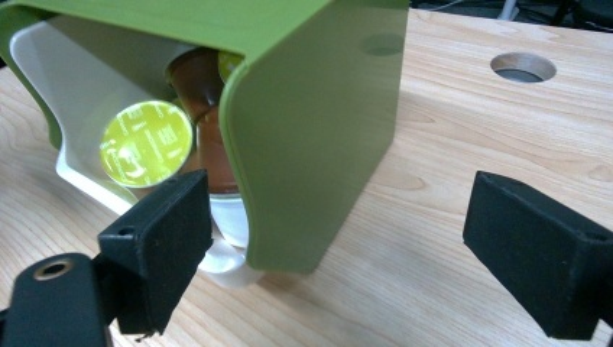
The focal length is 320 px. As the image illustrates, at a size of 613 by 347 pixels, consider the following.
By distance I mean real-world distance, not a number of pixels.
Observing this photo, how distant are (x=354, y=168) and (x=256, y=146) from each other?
0.312ft

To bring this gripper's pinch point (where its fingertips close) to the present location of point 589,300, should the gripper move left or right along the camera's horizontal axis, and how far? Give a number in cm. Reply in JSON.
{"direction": "right", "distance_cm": 4.8}

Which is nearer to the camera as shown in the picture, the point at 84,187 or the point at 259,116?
the point at 259,116

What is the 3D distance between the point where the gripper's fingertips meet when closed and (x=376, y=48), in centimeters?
7.4

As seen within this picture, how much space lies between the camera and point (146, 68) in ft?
0.621

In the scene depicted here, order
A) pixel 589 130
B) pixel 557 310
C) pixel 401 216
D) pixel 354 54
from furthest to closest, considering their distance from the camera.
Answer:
pixel 589 130 > pixel 401 216 > pixel 354 54 > pixel 557 310

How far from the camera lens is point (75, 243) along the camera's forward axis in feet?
0.676

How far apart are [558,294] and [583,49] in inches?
12.53

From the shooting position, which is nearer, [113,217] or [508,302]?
[508,302]

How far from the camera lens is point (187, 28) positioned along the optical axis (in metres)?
0.094

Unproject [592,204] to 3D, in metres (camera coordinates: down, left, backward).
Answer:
(0.018, -0.165, -0.180)

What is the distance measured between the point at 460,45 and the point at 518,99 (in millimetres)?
92

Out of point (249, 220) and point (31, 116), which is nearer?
point (249, 220)

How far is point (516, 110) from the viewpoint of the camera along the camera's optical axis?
0.238 meters

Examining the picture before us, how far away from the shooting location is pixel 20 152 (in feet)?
0.918

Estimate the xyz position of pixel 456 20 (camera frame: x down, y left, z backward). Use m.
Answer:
(-0.167, -0.165, -0.342)

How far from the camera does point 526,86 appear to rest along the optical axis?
0.255 meters

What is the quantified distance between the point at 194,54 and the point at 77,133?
8.0cm

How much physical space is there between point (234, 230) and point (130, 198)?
6.5 cm

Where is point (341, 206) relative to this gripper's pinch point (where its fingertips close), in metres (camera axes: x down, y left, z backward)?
(0.012, -0.011, -0.064)

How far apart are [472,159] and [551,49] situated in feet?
0.555

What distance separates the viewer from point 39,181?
0.251m

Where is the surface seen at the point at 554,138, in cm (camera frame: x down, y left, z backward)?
(-2.4, -17.2, -21.6)

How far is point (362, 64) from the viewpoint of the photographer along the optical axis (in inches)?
5.27

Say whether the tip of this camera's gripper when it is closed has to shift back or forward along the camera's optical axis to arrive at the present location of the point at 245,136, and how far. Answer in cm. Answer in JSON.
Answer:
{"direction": "back", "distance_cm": 3.0}

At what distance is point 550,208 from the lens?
70 millimetres

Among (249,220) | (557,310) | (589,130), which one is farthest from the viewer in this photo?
(589,130)
